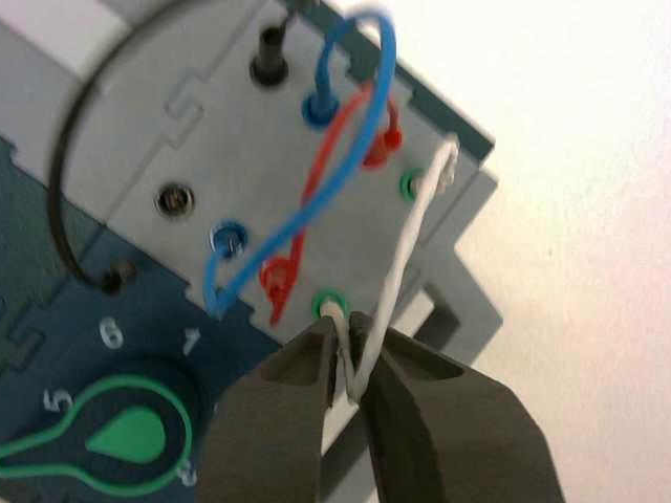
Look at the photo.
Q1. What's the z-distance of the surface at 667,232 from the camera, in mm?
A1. 283 millimeters

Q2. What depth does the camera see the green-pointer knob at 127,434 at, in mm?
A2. 143 millimeters

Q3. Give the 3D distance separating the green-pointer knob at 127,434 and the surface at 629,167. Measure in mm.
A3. 299 millimeters

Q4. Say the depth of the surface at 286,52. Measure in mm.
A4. 155 millimeters

